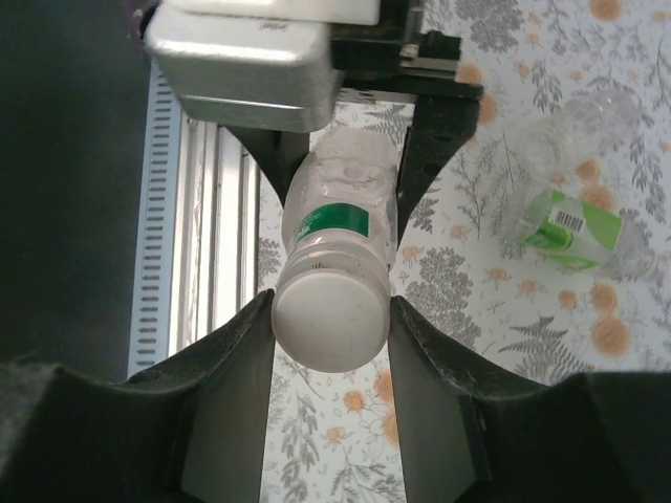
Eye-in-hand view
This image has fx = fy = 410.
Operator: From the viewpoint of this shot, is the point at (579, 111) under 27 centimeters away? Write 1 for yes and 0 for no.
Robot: 0
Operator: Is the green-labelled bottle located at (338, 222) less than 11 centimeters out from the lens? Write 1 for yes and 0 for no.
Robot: 0
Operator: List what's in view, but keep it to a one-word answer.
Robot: Bottles
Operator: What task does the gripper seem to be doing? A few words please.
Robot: Gripping and handling a bottle
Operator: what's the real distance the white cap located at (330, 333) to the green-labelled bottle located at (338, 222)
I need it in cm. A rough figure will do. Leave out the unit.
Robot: 4
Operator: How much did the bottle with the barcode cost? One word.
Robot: Unknown
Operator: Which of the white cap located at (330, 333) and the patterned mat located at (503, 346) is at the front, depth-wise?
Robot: white cap
